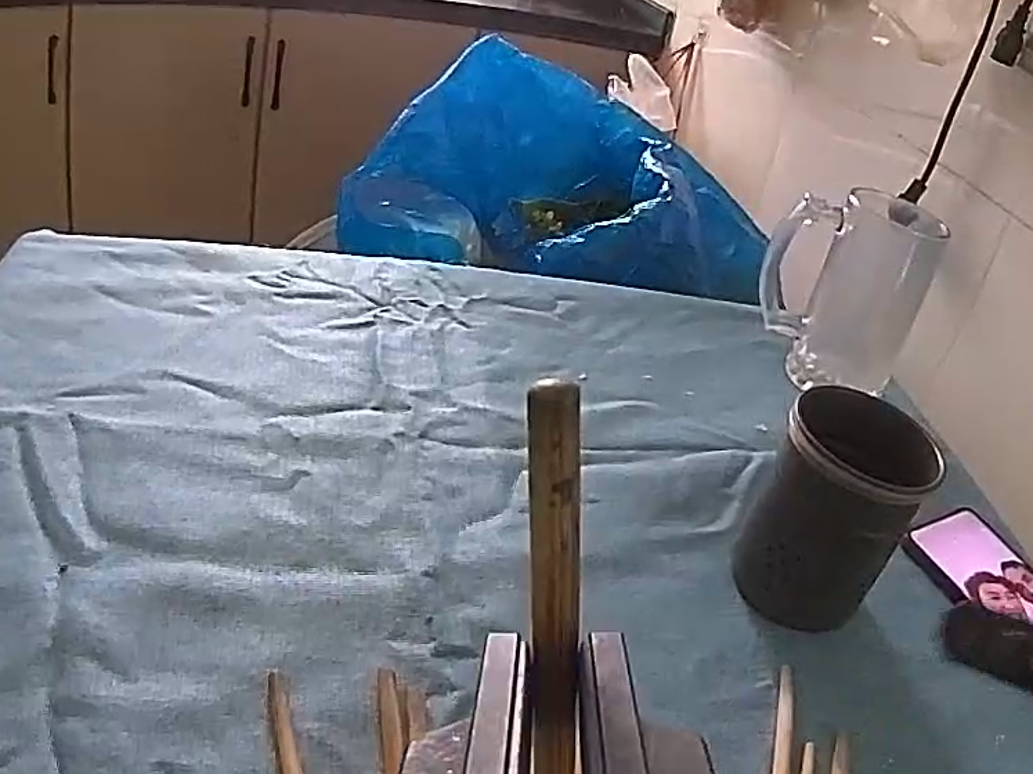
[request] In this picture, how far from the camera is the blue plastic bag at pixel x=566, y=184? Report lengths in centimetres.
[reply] 91.2 centimetres
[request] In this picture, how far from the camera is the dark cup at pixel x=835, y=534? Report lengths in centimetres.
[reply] 38.0 centimetres
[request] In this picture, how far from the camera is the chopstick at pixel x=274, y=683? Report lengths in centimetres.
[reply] 31.5 centimetres
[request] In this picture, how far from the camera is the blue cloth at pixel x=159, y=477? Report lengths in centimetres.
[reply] 39.4 centimetres
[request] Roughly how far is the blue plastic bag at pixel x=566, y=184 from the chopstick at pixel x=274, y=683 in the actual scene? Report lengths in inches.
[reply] 28.2 inches
